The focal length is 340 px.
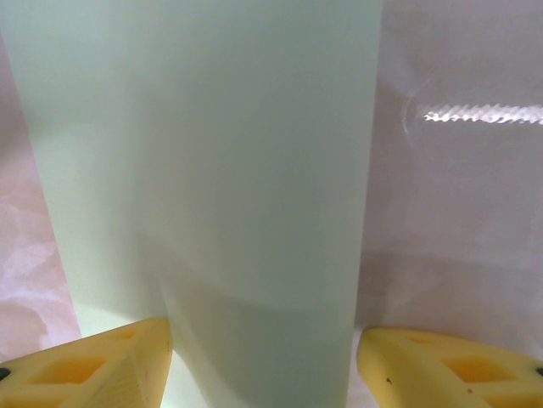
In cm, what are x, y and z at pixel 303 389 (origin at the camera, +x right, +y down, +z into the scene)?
(0.8, 4.7, 8.5)

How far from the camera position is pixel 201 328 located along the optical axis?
3.31 inches

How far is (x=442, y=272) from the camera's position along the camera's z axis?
0.231 feet

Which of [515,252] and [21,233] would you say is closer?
[515,252]

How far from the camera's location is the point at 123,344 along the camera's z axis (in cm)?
7.4

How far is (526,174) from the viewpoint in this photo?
0.198 ft

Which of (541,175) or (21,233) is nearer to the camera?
(541,175)

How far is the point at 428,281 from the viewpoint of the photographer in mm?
72

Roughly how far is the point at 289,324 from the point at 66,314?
0.219 ft

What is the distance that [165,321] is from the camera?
8.9 cm

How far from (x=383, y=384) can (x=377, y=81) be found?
64 mm

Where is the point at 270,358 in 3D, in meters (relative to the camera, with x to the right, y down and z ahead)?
(0.000, 0.037, 0.083)

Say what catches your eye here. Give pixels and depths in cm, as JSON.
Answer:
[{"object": "sheet", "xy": [204, 153], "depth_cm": 6.7}]

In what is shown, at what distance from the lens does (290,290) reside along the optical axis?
0.245 feet

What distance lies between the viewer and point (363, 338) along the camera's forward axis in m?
0.079

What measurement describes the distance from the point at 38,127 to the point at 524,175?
0.100 m

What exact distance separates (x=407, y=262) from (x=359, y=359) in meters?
0.028
